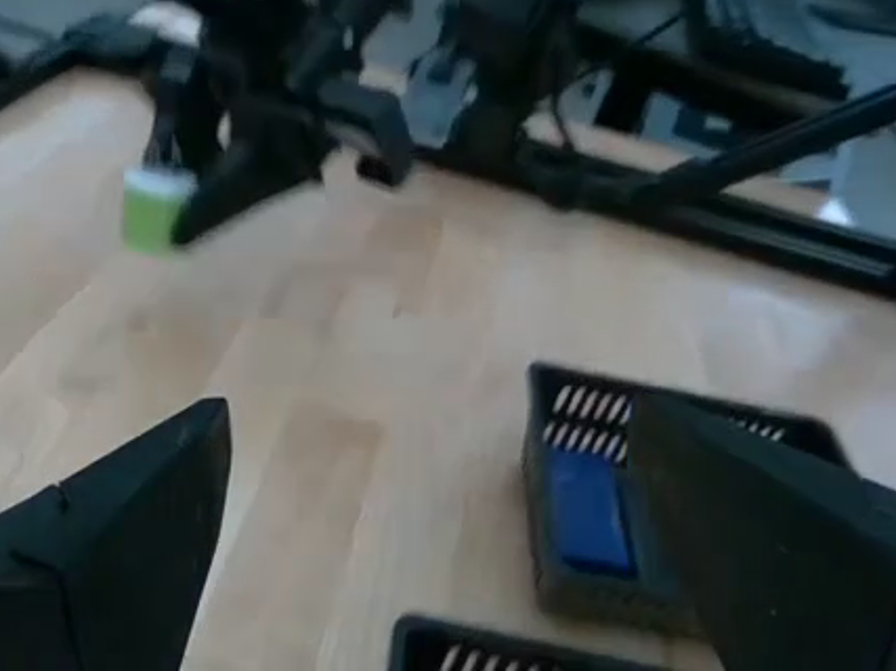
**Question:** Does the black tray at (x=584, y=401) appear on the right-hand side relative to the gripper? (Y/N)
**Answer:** Y

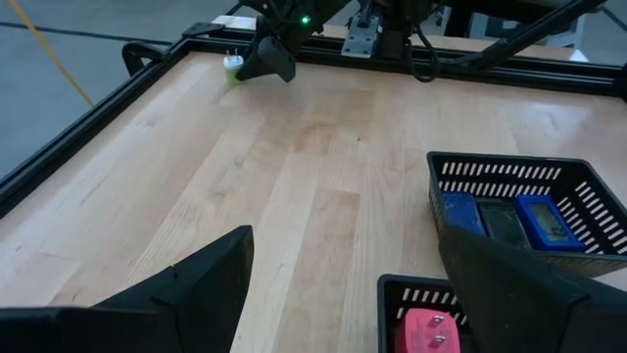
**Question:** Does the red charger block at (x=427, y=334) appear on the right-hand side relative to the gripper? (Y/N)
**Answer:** Y

